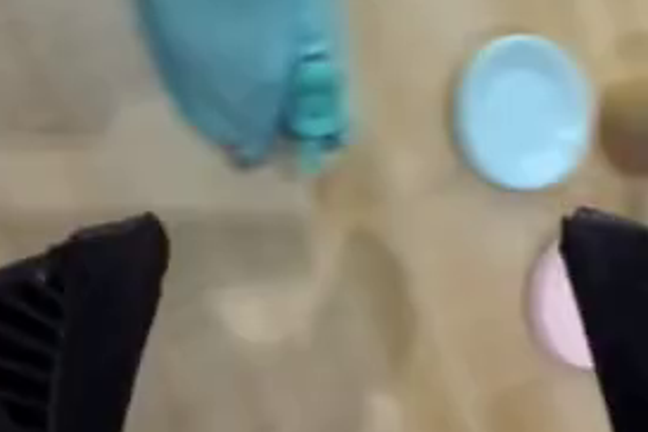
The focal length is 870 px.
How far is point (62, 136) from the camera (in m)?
0.376
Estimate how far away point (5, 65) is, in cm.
36.6
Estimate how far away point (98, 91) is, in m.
0.381
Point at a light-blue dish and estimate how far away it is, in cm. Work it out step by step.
Position in the image: (525, 89)
Edges: (524, 36), (524, 188)
Span in pixels = 188 - 36 = 152 px
Real span ≈ 7.8 cm
Depth = focal length * real span / span in pixels = 870 * 7.8 / 152 = 44.6 cm
